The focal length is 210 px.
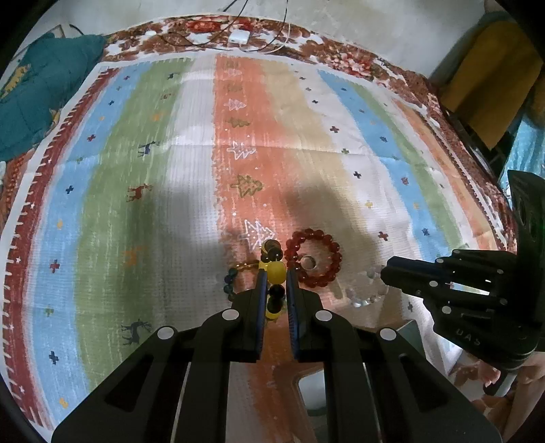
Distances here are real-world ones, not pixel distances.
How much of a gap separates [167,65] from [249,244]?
1.722 ft

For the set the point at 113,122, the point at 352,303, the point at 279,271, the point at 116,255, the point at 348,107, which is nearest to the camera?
the point at 279,271

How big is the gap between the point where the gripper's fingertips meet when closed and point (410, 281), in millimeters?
104

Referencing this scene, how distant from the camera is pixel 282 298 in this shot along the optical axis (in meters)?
0.119

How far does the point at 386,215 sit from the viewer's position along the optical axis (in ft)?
1.021

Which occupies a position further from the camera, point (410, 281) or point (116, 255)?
point (116, 255)

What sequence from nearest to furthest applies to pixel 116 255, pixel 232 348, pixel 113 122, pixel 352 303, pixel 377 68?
pixel 232 348, pixel 116 255, pixel 352 303, pixel 113 122, pixel 377 68

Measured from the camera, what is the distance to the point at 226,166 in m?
0.271

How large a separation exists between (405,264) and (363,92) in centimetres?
64.8

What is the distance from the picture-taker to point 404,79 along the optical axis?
731 mm

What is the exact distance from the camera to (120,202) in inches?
8.09

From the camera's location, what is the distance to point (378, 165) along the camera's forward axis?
366 millimetres

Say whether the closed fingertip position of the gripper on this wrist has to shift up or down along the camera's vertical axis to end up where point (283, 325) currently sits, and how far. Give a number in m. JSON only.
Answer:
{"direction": "down", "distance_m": 0.069}

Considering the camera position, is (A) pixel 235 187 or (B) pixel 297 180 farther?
(B) pixel 297 180

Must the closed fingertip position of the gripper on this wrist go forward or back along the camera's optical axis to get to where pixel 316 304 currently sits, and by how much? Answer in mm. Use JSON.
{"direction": "back", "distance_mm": 44}

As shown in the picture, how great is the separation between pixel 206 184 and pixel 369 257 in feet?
0.774

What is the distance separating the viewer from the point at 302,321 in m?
0.074

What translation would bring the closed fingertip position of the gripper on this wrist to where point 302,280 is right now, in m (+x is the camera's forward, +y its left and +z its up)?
(0.097, -0.029, -0.026)

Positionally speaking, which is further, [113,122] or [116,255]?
[113,122]

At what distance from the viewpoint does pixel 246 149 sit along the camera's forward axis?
11.61 inches

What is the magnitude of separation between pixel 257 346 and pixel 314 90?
0.554 meters

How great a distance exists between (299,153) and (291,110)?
131 mm

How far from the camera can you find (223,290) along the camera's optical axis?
0.655ft

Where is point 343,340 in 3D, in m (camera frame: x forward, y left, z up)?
(0.061, -0.023, -0.039)

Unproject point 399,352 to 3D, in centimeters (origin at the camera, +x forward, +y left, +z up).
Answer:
(5.2, -4.2, -4.3)

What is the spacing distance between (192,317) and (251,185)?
0.173 meters

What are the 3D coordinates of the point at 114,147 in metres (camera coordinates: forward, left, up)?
(0.236, 0.249, 0.120)
